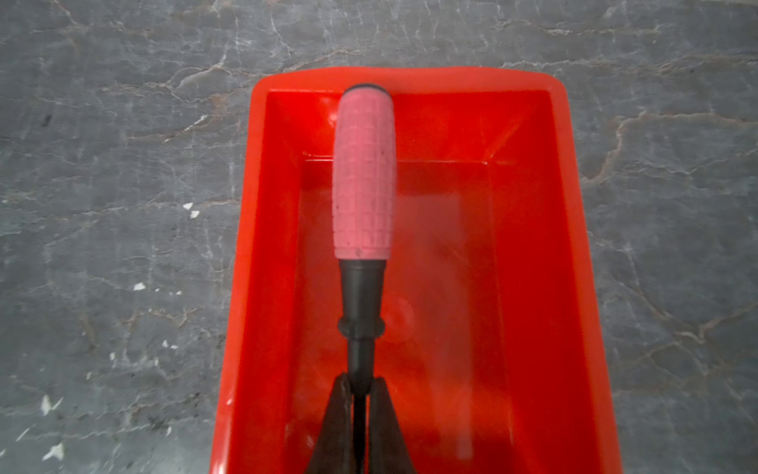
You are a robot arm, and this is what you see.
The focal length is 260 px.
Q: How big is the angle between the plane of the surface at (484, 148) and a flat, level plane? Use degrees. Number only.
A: 88
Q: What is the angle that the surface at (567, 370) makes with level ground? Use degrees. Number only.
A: 89
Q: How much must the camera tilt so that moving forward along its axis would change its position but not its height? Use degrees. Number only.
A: 78
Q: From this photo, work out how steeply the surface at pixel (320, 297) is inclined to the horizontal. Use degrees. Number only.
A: 1
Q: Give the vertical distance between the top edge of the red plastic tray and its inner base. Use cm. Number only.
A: 5.9
